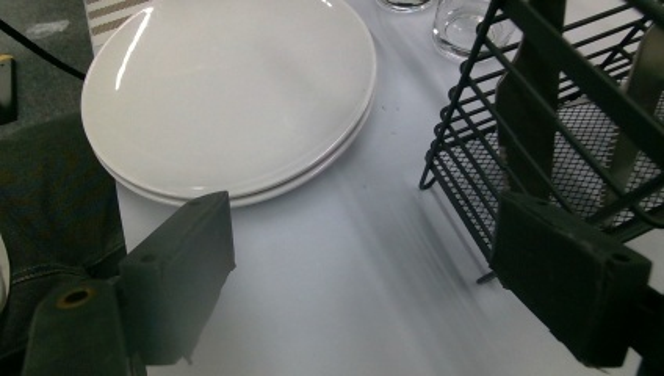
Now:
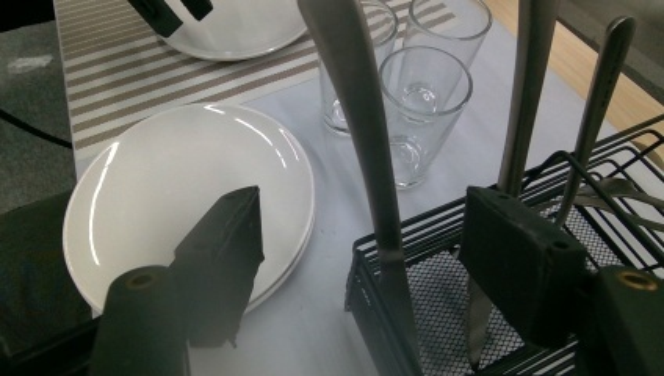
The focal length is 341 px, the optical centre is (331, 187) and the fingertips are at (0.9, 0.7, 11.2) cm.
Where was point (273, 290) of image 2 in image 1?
[324, 166]
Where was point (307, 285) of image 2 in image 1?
[370, 163]
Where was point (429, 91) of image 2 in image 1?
out of view
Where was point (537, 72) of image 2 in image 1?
out of view
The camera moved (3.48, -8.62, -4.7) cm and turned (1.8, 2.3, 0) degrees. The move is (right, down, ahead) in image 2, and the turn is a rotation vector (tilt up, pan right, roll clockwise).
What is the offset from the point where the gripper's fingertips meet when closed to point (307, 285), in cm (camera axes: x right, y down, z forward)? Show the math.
Same point in image 1: (370, 163)
Lens distortion: small
Corrected for the turn = (370, 163) rotated by (-1.8, -2.3, 0) degrees = (356, 174)
Shift in y = 174 - 285 = -111 px
Pixels from centre = 174 - 187 = -13 px
Depth = (focal length · move down - pixels from centre · move ahead) / shift = (341 · (-8.62) - (-13) · (-4.7)) / (-111) = (-2939.42 - 61.1) / (-111) = -3000.52 / (-111) = 27.0 cm
Right of the camera = (x - centre x) · depth / focal length = (307 - 331) · 27.0 / 341 = -1.9 cm
Down from the camera = (y - centre y) · depth / focal length = (285 - 187) · 27.0 / 341 = 7.8 cm
Offset = (right, down, depth) - fingertips = (-1.9, 7.8, 27.0) - (0.9, 0.7, 11.2) = (-2.8, 7.1, 15.8) cm
Is that point where the fingertips would close? no
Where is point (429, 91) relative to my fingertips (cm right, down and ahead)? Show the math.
Same point in image 1: out of view, so can't triangulate
Depth by eye ≈ 26.3 cm
Right of the camera = (x - centre x) · depth / focal length = (429 - 331) · 26.3 / 341 = 7.6 cm
Down from the camera = (y - centre y) · depth / focal length = (91 - 187) · 26.3 / 341 = -7.4 cm
Offset = (right, down, depth) - fingertips = (7.6, -7.4, 26.3) - (0.9, 0.7, 11.2) = (6.7, -8.1, 15.1) cm
Is that point where the fingertips would close? no
